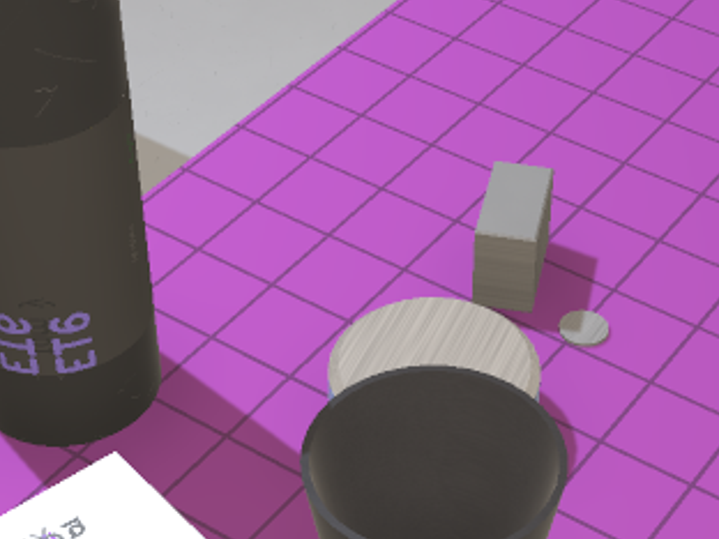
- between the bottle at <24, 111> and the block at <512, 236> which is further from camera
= block
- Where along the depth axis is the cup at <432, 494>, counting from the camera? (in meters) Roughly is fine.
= 0.68
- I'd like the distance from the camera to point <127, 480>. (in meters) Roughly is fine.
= 0.63
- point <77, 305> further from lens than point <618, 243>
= No.
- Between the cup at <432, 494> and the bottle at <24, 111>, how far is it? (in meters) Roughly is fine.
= 0.20
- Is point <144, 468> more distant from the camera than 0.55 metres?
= Yes.
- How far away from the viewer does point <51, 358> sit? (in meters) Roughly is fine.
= 0.71
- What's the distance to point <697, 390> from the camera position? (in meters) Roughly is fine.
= 0.76
